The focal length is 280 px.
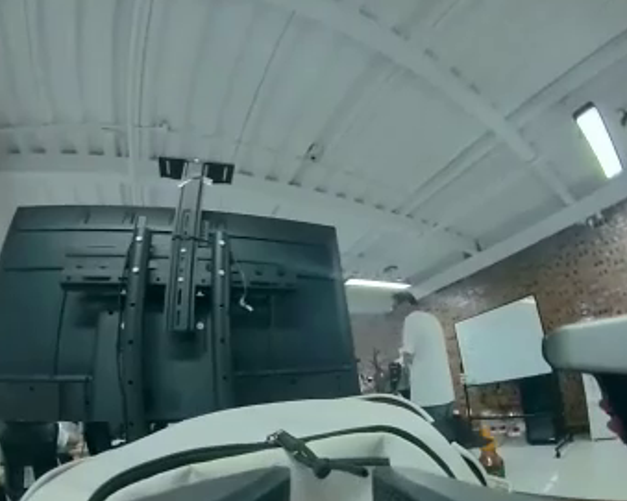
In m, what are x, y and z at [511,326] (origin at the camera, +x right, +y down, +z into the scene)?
(2.500, 0.835, 2.955)

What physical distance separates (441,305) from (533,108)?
358.3 centimetres

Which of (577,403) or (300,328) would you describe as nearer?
(300,328)

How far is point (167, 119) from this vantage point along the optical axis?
2.060 m

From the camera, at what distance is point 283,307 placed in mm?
903

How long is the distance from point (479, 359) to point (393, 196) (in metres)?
2.442

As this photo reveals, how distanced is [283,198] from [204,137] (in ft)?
3.036

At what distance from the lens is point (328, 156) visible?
2.664 m

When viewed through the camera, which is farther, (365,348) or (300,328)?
(365,348)

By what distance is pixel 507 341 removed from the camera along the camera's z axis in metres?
2.934

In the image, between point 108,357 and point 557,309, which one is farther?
point 557,309

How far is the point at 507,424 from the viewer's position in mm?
2709

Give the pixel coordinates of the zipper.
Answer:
(296, 450)

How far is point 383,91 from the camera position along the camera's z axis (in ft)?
6.885

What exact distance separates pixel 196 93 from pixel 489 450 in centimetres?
246.5

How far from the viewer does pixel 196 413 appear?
61.0 centimetres

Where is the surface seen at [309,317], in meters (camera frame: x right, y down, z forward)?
(-0.014, 0.222, 0.926)

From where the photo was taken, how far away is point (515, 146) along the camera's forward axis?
2.300 metres
